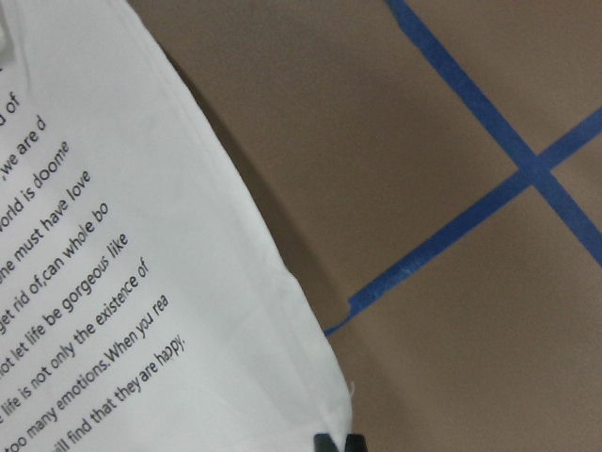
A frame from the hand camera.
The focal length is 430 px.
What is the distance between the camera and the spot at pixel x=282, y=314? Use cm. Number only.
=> 19.7
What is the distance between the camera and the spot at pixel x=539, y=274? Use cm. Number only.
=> 22.4
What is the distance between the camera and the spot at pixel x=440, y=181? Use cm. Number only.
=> 22.9
